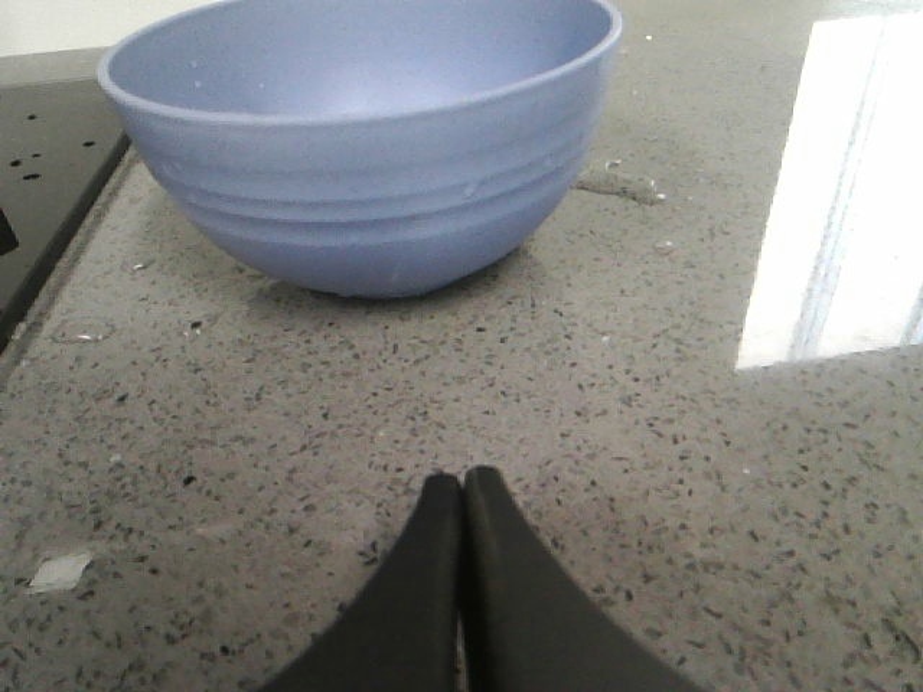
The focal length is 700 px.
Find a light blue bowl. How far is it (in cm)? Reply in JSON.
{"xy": [362, 144], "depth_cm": 15.5}
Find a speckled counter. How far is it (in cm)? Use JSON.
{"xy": [649, 477], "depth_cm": 16.3}
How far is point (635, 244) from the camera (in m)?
0.25
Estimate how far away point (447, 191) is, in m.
0.17
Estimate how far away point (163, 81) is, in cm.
22.5
